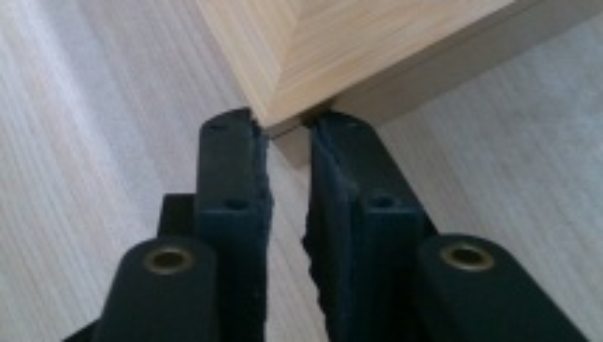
Depth of pixel (413, 60) from the viewer?
Options: 29 cm | 9 cm | 51 cm | 17 cm
9 cm

Could you estimate how far pixel (166, 178) is from the camera?
Options: 13 cm | 36 cm | 26 cm | 18 cm
18 cm

How far into the scene is pixel (68, 329), counting from the camera?
Options: 9 cm | 18 cm | 13 cm | 25 cm
18 cm

how far between pixel (413, 60) and pixel (495, 96)
Options: 6 cm | 9 cm | 4 cm | 2 cm
9 cm

